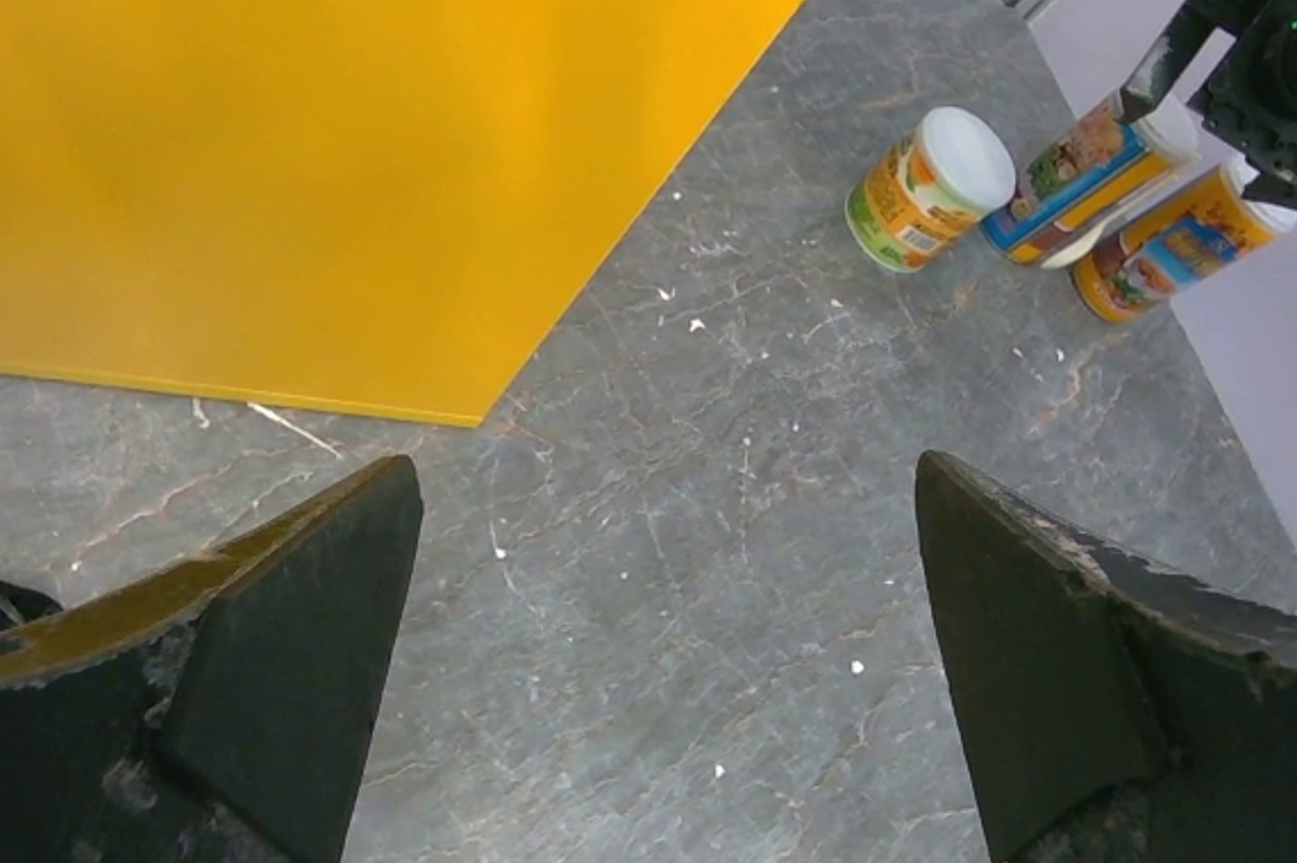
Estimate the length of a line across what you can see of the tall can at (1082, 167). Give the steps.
True size ≈ 6.3 cm
Opposite edges: (1063, 139), (1112, 212)
Apparent size = √((1112 − 1063)² + (212 − 139)²) = 88 px
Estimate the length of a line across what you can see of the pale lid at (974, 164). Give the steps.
True size ≈ 7.3 cm
Opposite edges: (926, 116), (1008, 198)
Apparent size = √((1008 − 926)² + (198 − 116)²) = 116 px
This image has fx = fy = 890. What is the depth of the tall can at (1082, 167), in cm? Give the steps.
Distance from the camera = focal length × true size ÷ apparent size = 890 × 6.3 ÷ 88 = 63.7 cm
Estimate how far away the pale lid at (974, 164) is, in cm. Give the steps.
Distance from the camera = focal length × true size ÷ apparent size = 890 × 7.3 ÷ 116 = 56.0 cm
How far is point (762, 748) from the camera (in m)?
0.412
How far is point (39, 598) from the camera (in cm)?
29.9
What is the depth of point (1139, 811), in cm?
7.8
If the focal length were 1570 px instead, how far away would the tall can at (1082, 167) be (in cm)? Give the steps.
Distance from the camera = focal length × true size ÷ apparent size = 1570 × 6.3 ÷ 88 = 112.4 cm
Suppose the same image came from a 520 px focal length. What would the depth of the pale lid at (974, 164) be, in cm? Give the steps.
Distance from the camera = focal length × true size ÷ apparent size = 520 × 7.3 ÷ 116 = 32.7 cm
